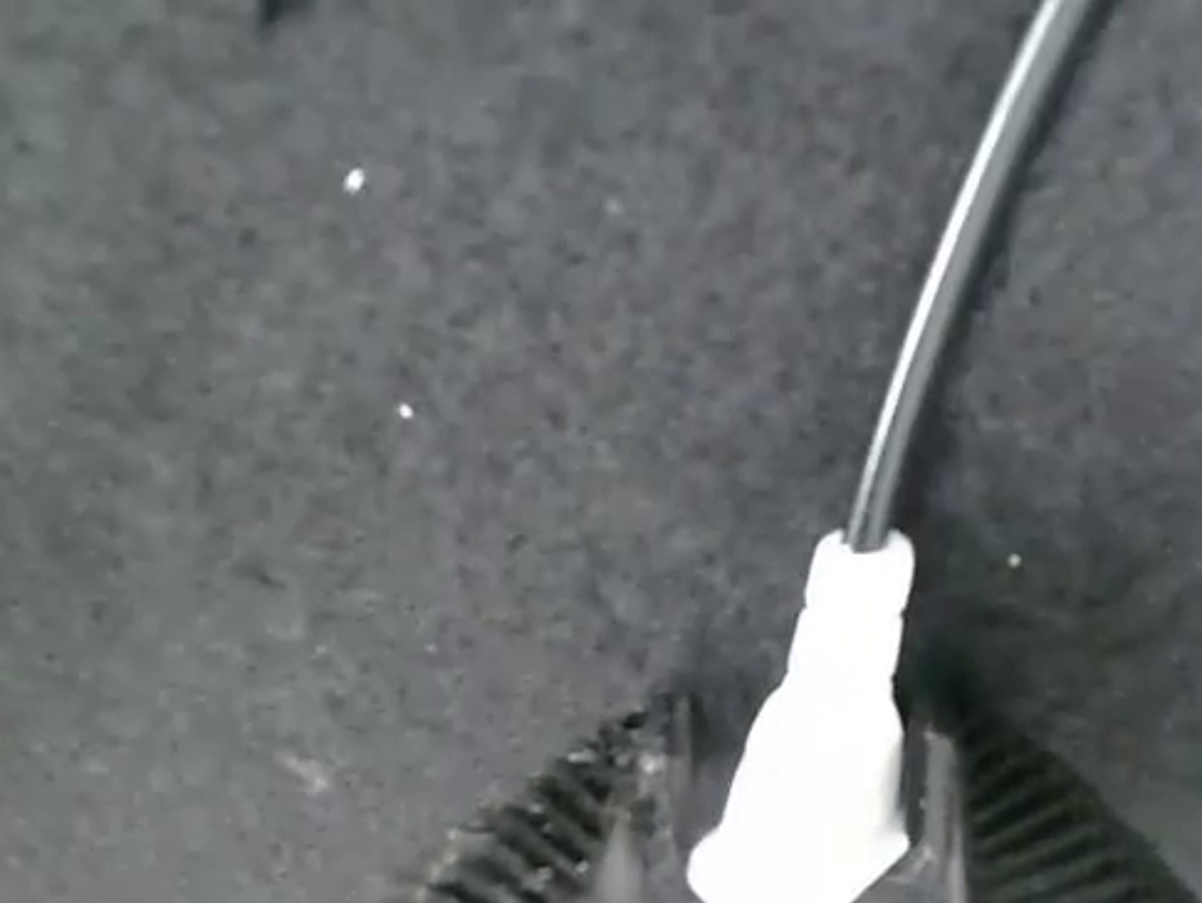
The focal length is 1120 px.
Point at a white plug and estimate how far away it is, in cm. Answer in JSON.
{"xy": [819, 778], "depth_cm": 10.8}
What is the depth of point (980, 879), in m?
0.096
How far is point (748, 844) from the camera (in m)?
0.114
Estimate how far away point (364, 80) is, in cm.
8.4
